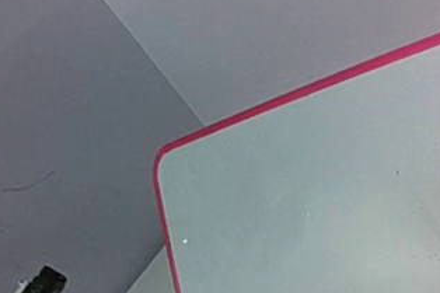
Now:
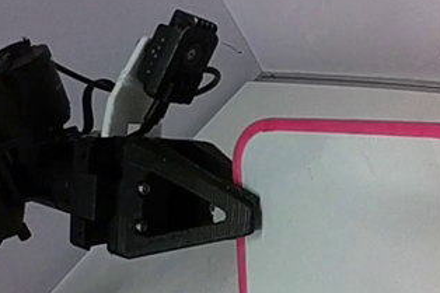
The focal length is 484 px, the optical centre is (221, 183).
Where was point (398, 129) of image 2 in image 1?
[227, 122]
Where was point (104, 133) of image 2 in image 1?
moved
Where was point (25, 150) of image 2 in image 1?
moved
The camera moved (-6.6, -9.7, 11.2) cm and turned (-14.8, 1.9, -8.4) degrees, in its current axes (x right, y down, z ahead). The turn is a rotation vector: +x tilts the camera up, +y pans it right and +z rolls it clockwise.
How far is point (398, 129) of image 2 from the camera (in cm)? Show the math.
Same point in image 1: (227, 122)
Lens distortion: too large to triangulate
Estimated depth: about 18.4 cm
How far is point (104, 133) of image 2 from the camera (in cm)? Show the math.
Same point in image 1: it moved, so can't triangulate
Estimated depth: about 28.9 cm
